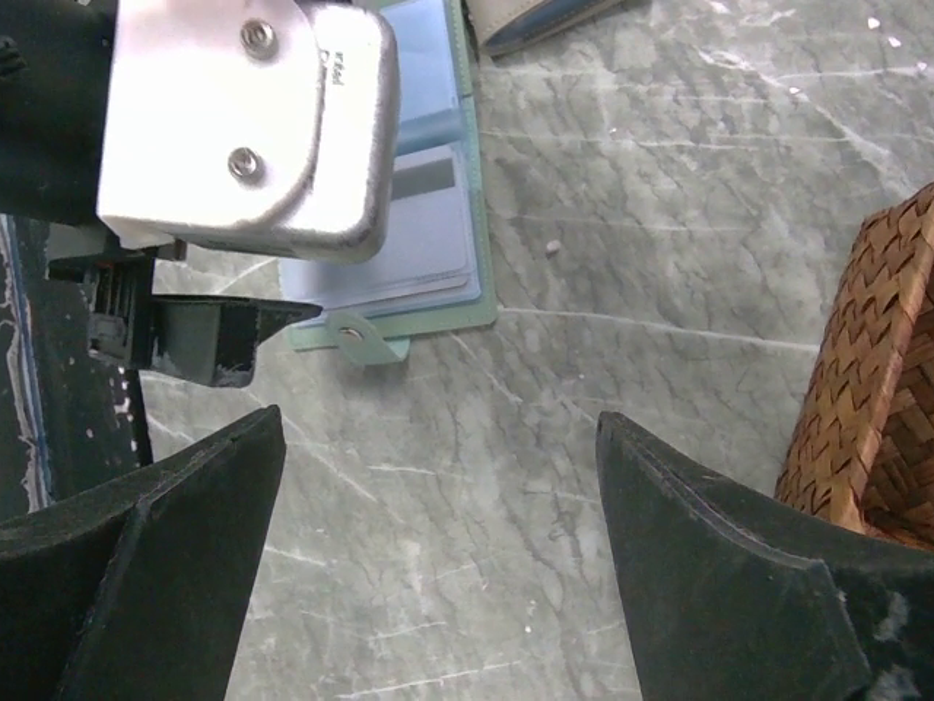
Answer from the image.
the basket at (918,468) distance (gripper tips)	18.8 cm
